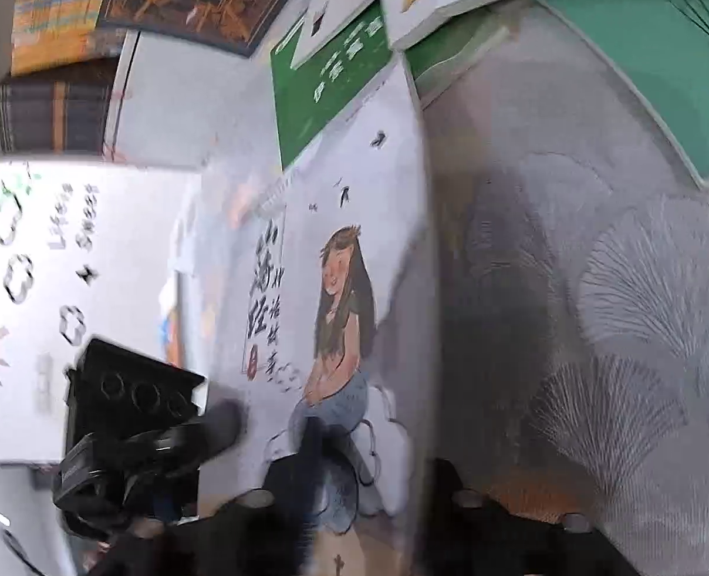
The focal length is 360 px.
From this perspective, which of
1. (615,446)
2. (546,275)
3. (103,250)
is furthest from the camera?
(103,250)

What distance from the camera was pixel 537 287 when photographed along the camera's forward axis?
0.344 ft

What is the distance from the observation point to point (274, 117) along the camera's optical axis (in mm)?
292

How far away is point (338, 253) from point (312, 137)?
0.10m

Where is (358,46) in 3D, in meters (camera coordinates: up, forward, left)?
(0.148, 0.185, -0.002)

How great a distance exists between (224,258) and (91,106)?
408 millimetres

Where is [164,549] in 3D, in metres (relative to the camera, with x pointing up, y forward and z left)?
(-0.057, 0.058, 0.044)

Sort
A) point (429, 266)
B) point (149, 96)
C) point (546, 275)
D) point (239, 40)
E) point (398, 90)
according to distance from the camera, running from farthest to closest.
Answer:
point (149, 96) → point (239, 40) → point (398, 90) → point (429, 266) → point (546, 275)

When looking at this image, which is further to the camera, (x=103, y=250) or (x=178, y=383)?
(x=103, y=250)

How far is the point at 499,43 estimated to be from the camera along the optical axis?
11.4cm

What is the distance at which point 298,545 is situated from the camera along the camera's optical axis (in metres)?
0.07

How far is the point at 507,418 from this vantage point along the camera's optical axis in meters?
0.11

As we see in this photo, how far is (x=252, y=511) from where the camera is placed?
0.231 feet

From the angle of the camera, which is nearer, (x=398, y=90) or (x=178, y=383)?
(x=398, y=90)

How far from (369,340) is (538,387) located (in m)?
0.07

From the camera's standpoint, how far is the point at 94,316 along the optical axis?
1.33 meters

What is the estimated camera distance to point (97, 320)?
1327mm

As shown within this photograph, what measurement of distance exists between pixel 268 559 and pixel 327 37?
0.29m

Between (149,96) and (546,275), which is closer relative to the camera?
(546,275)

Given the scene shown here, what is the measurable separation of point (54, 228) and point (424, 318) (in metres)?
1.99

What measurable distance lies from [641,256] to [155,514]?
0.25 m

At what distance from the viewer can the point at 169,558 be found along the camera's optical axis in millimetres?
57

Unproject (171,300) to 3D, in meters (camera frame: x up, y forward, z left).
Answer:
(-0.015, 0.623, 0.344)
